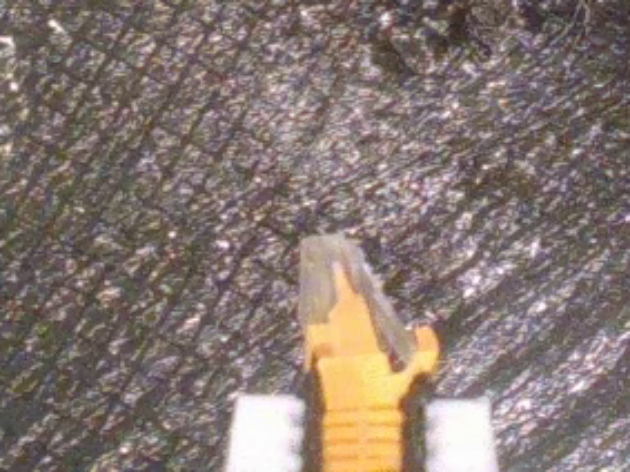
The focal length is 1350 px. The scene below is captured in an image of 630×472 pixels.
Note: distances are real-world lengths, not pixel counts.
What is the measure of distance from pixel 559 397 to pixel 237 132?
4.11 inches

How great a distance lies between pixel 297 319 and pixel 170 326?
0.031 m

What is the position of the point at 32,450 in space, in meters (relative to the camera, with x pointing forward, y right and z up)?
(0.335, -0.068, -0.051)

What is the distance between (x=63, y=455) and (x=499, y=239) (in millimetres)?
118

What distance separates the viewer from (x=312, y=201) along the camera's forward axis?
1.100 ft

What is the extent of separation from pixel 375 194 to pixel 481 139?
3.0cm

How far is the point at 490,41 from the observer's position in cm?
33.6

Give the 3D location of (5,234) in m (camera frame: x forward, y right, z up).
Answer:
(0.331, -0.074, 0.000)

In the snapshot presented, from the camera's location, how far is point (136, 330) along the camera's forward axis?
0.334m

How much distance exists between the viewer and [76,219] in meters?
0.332

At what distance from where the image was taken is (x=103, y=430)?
13.21 inches

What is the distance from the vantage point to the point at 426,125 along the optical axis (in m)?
0.336

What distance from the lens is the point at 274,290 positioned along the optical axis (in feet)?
1.102

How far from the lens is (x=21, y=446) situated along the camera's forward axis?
1.099 ft
